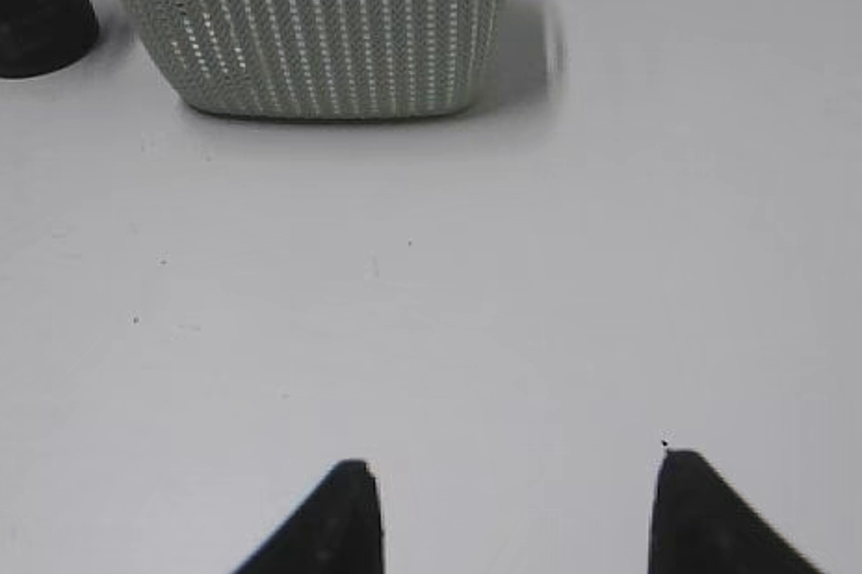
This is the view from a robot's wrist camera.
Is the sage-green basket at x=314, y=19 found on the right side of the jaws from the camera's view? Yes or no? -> No
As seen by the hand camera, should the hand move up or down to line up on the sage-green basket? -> Up
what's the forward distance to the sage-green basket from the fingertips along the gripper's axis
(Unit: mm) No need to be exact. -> About 373 mm
